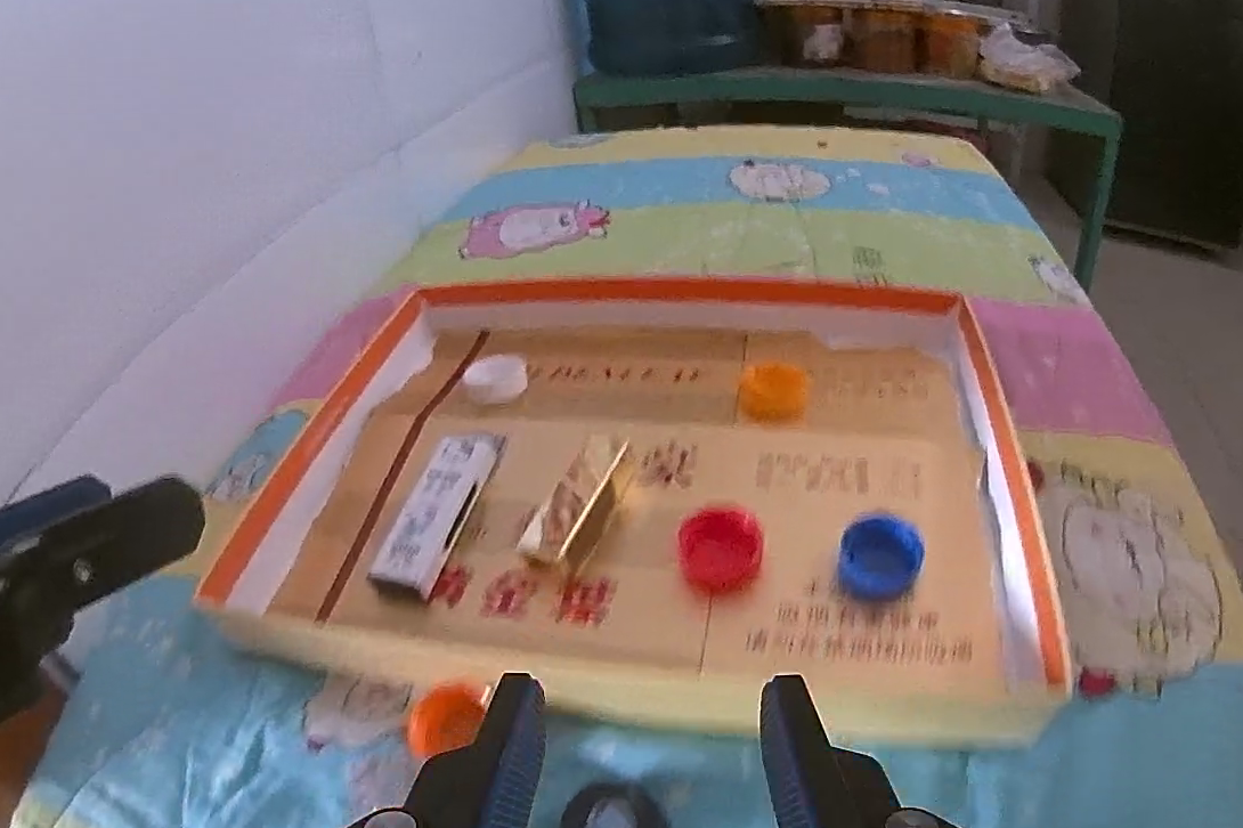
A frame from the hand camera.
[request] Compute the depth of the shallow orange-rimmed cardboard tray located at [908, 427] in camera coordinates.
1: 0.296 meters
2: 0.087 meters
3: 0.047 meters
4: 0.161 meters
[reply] 1
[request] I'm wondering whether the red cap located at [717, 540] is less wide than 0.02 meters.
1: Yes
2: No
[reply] 2
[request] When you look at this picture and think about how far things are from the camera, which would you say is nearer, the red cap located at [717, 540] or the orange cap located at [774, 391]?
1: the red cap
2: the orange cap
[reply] 1
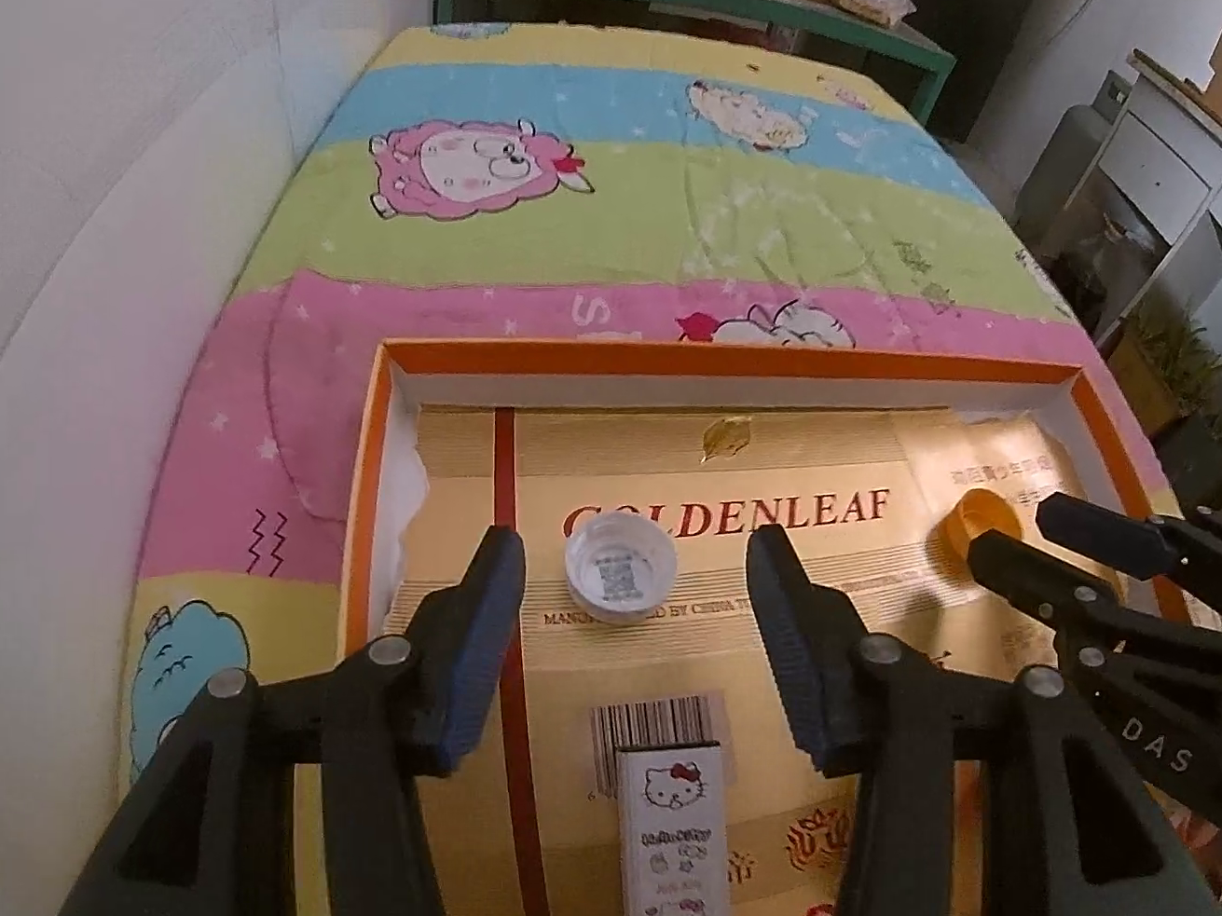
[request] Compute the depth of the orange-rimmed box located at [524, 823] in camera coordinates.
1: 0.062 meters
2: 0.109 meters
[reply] 2
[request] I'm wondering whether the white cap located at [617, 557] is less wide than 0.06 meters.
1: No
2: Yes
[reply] 2
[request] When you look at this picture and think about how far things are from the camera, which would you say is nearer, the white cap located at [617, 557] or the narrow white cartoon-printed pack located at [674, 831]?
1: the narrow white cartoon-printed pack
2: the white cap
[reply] 1
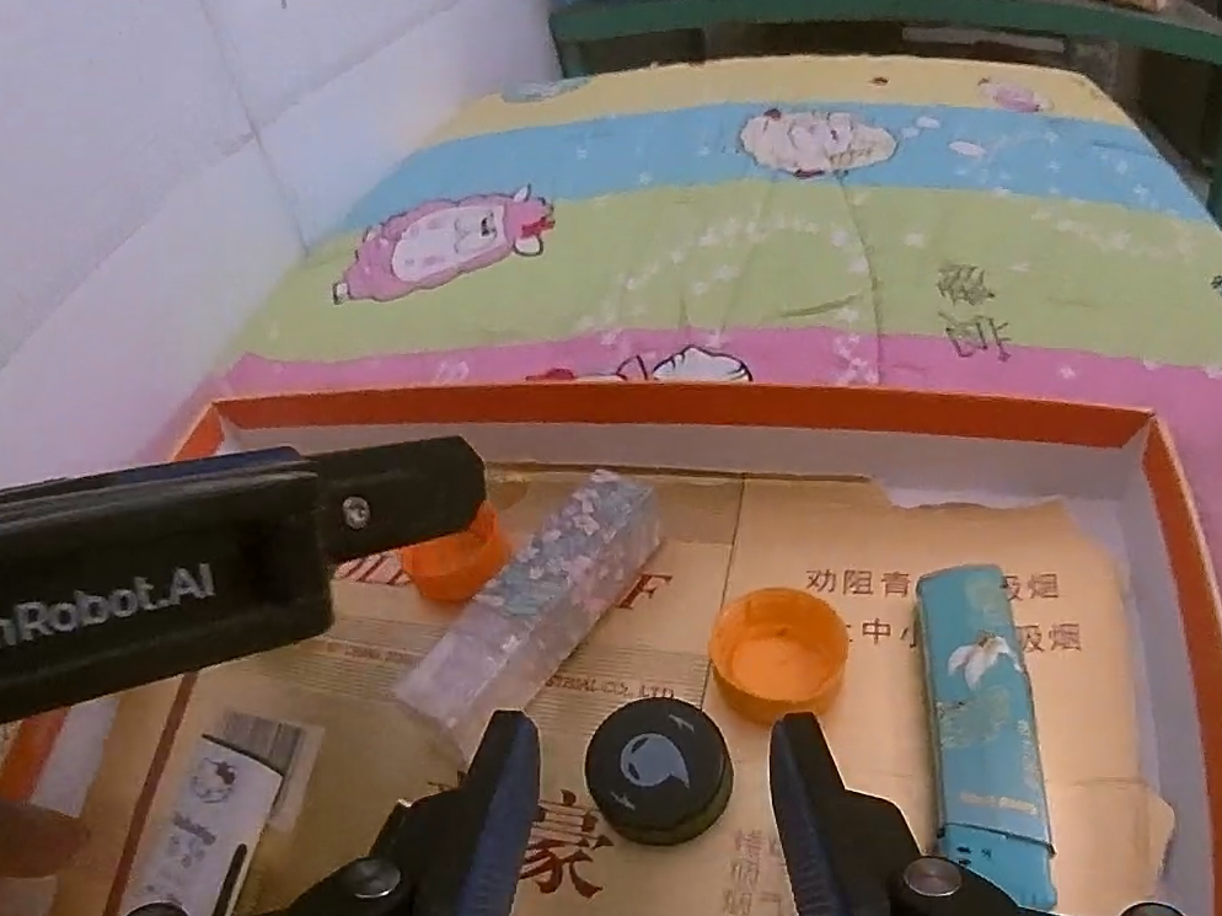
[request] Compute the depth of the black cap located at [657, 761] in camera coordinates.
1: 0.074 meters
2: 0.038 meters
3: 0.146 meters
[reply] 3
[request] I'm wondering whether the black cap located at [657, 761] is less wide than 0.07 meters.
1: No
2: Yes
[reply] 2
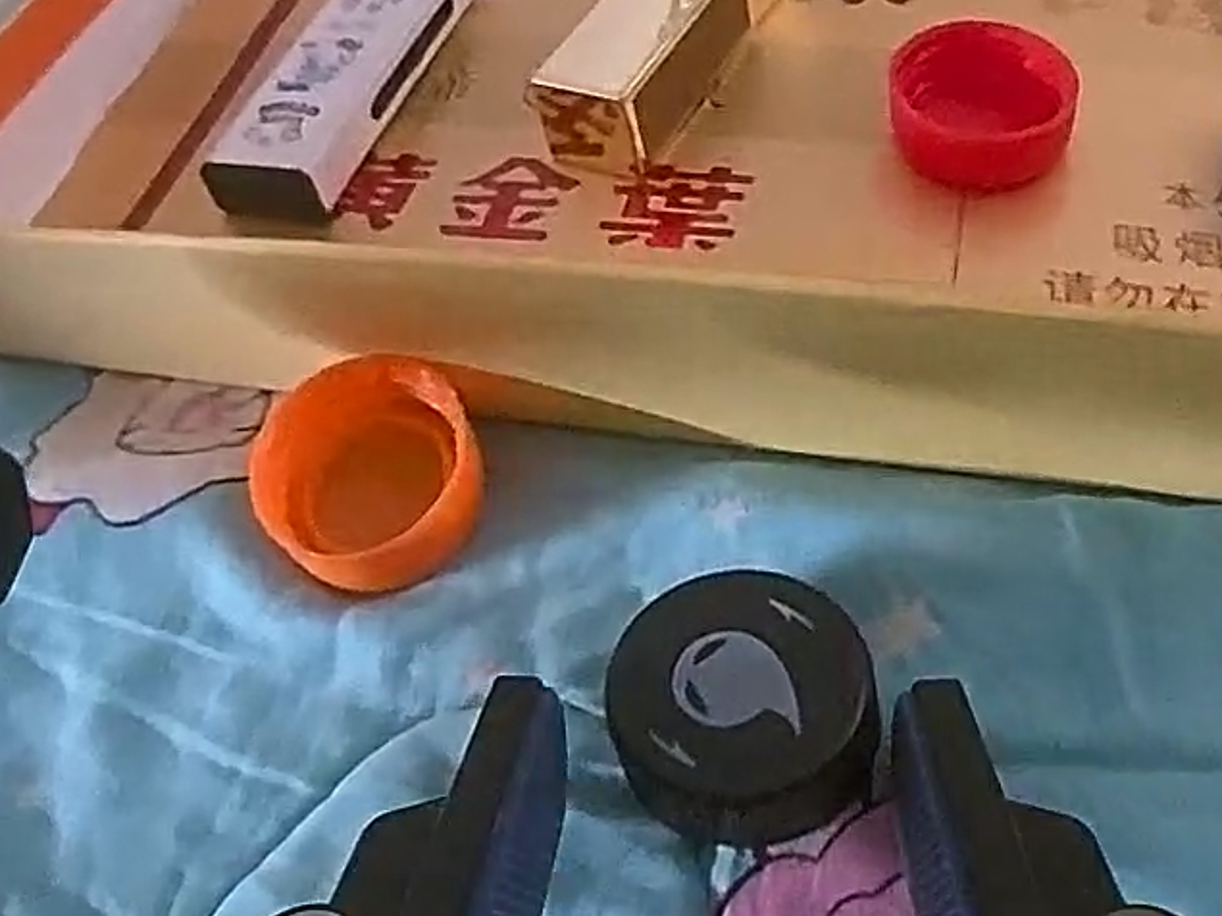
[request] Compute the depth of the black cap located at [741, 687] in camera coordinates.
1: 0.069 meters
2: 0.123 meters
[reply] 2
